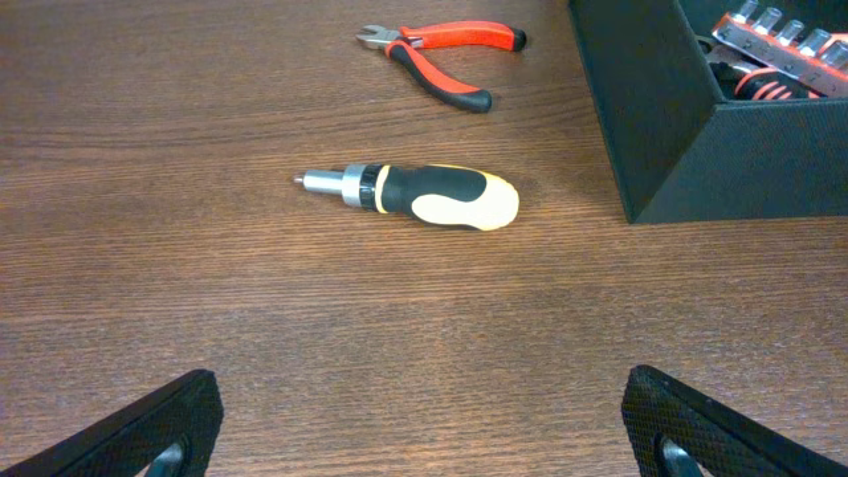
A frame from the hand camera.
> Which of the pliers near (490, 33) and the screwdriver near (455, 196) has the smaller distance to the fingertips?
the screwdriver
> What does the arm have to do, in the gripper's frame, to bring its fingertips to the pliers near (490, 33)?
right: 4.2 cm, up: 7.0 cm, forward: 23.7 cm
